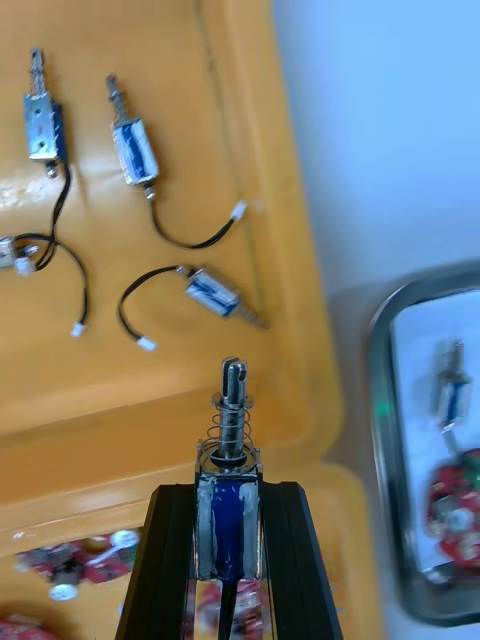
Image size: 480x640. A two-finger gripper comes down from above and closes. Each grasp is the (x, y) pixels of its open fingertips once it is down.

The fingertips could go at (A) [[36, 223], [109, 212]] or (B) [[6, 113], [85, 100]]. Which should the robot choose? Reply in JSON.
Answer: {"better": "B", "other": "misses"}

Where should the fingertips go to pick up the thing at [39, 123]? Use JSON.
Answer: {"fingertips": [[11, 119], [84, 113]]}

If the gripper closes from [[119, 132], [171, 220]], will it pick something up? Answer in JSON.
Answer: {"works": false, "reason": "finger_hits_object"}

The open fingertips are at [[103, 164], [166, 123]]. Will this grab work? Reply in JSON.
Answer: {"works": true}

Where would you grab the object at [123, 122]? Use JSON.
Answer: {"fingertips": [[100, 150], [169, 131]]}

